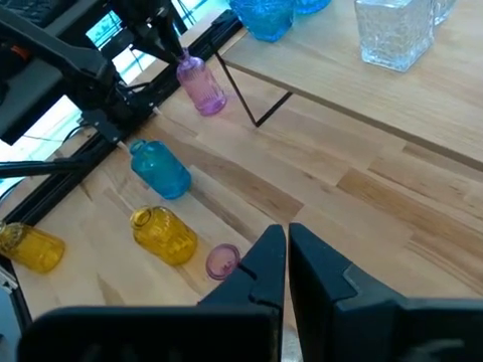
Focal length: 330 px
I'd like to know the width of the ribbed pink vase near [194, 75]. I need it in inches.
2.2 in

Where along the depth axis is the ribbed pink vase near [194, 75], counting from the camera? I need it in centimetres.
57.2 cm

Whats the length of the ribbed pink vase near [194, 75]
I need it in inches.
4.7 in

